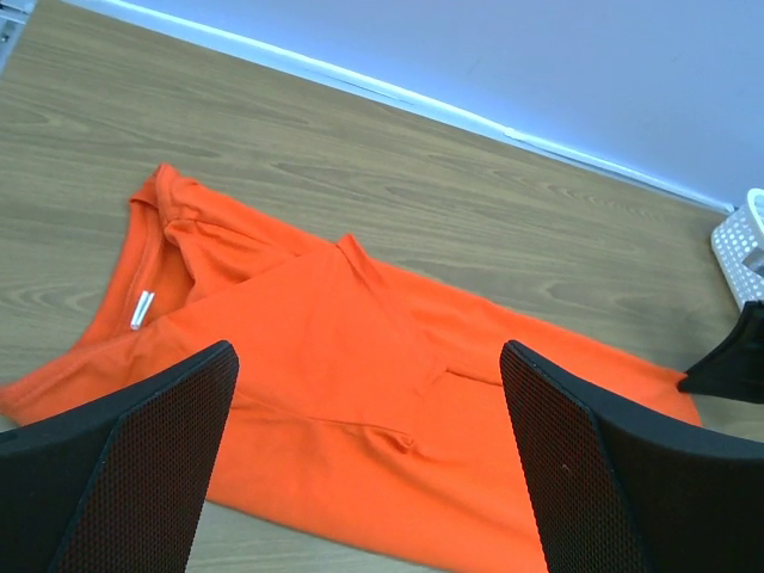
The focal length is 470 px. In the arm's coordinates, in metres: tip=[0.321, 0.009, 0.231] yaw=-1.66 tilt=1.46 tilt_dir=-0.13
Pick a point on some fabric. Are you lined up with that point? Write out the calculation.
Fabric: at (367, 441)
Where the gripper would land if it went straight down: (252, 474)
Error right in the picture ≈ 0.082 m
Error up in the picture ≈ 0.029 m
Picture right, in the arm's axes = (cos(yaw), sin(yaw)) = (cos(-1.66), sin(-1.66)) = (-0.089, -0.996)
Picture up, in the arm's axes = (-sin(yaw), cos(yaw)) = (0.996, -0.089)
Move = error right * picture right + error up * picture up = 0.082 * (-0.089, -0.996) + 0.029 * (0.996, -0.089) = (0.022, -0.084) m
Goal = tip + move = (0.321, 0.009) + (0.022, -0.084) = (0.343, -0.075) m
Length of the move = sqrt(0.022^2 + (-0.084)^2) = 0.087 m
Lined up (within 0.02 m)? 0.087 >= 0.02, so no
